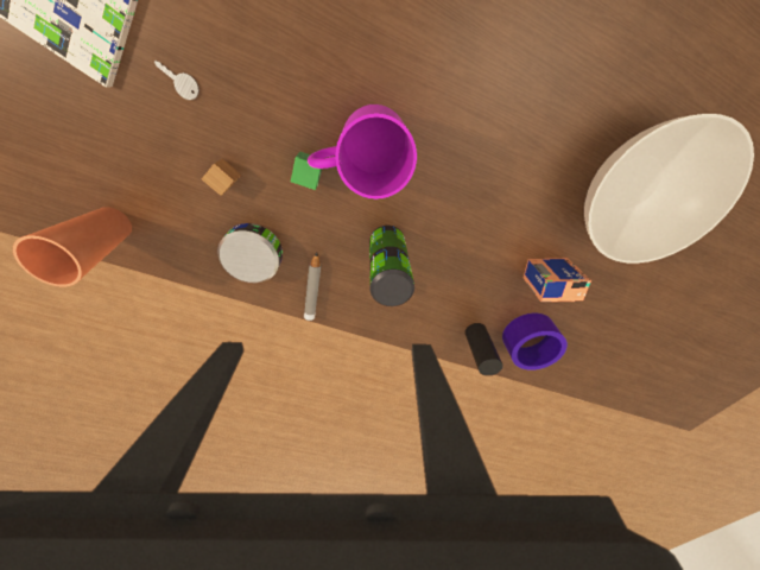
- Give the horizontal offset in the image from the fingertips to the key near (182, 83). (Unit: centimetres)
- 20.9 centimetres to the left
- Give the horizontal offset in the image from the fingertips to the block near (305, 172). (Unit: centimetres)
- 7.5 centimetres to the left
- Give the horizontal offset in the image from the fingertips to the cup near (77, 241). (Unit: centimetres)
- 33.3 centimetres to the left
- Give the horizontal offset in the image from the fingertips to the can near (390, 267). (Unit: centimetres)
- 2.8 centimetres to the right
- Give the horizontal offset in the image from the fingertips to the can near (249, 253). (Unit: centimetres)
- 16.6 centimetres to the left
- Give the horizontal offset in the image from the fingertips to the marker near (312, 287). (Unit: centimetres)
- 8.9 centimetres to the left
